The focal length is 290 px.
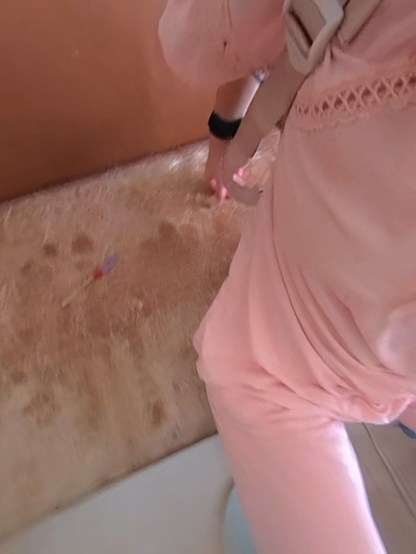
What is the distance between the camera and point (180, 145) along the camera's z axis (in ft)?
2.303

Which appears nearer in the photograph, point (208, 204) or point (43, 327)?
point (43, 327)

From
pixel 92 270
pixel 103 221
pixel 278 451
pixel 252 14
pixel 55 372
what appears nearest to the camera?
pixel 252 14

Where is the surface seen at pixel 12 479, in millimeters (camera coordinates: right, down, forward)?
(-262, 272, 392)

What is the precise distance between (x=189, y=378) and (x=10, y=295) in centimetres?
34.9

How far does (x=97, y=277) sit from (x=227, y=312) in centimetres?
29.4

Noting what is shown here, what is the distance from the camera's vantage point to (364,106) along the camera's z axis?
135mm

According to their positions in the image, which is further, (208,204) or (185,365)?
(208,204)

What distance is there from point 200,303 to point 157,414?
7.45 inches

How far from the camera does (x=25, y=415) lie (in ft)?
1.406

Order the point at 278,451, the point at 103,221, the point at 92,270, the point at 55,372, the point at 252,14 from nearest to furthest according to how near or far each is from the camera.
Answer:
the point at 252,14 → the point at 278,451 → the point at 55,372 → the point at 92,270 → the point at 103,221

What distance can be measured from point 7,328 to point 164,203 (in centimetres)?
36.3

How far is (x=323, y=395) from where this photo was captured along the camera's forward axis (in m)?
0.346

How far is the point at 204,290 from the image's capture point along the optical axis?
0.528m

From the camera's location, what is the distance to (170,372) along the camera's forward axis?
1.525ft

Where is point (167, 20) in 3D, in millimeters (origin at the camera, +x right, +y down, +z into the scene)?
(-28, -173, 197)

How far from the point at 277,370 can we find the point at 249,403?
5.0 cm

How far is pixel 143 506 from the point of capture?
52.6cm

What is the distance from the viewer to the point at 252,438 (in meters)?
0.334

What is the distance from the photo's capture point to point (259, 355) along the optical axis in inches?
13.62

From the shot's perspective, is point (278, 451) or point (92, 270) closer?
point (278, 451)

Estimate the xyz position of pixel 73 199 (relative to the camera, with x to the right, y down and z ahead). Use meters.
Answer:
(-0.285, -0.165, 0.619)

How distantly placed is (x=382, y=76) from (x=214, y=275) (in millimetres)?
428
